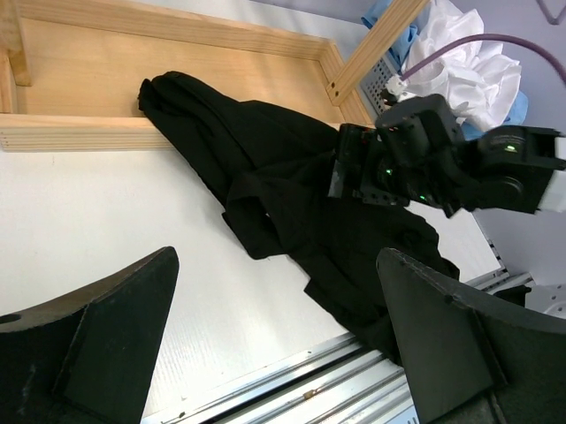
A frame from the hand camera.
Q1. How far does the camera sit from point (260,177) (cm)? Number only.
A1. 49

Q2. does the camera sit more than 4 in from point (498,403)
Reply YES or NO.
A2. NO

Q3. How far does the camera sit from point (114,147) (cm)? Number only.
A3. 45

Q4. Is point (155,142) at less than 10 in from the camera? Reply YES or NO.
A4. NO

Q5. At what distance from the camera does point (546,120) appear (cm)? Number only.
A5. 70

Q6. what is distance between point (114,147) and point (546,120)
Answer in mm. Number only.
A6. 804

